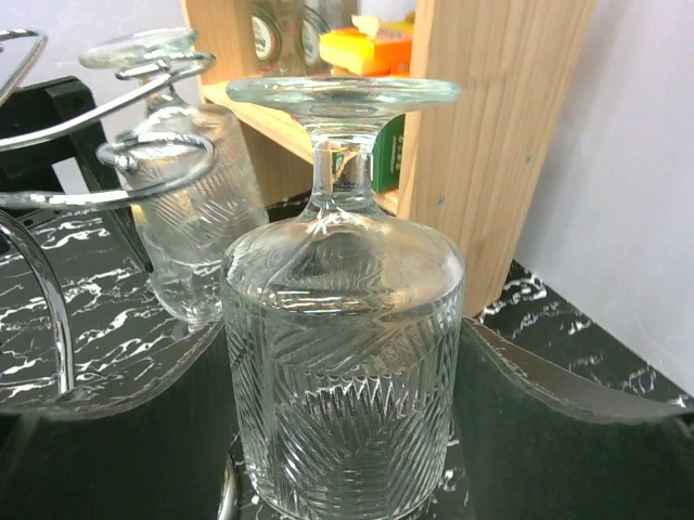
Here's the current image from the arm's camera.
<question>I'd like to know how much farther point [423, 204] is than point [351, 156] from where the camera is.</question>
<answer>Roughly 9.2 inches.</answer>
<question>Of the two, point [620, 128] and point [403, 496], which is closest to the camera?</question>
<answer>Point [403, 496].</answer>
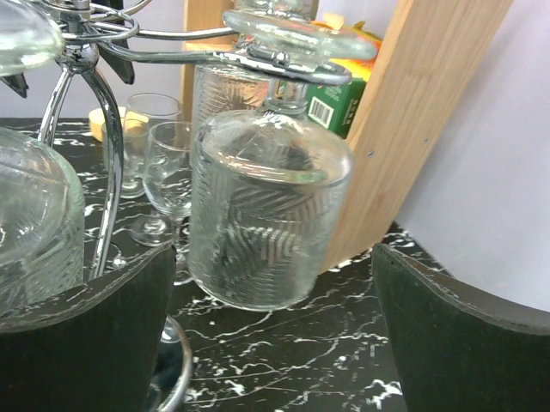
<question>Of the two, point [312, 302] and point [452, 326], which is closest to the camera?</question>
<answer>Point [452, 326].</answer>
